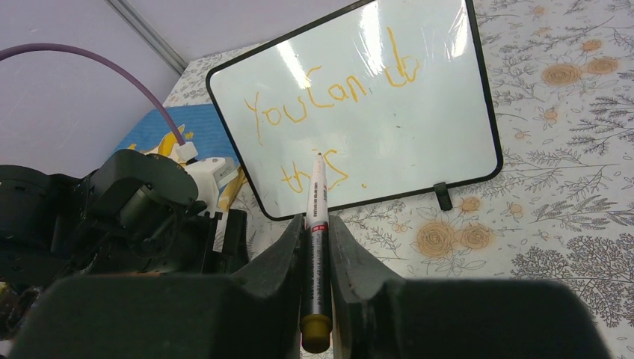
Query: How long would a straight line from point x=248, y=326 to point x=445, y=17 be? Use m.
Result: about 0.325m
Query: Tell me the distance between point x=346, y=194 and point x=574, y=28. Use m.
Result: about 0.379m
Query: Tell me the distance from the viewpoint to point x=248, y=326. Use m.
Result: about 0.046m
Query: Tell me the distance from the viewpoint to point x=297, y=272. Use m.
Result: about 0.092m
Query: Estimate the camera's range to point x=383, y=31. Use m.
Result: about 0.312m
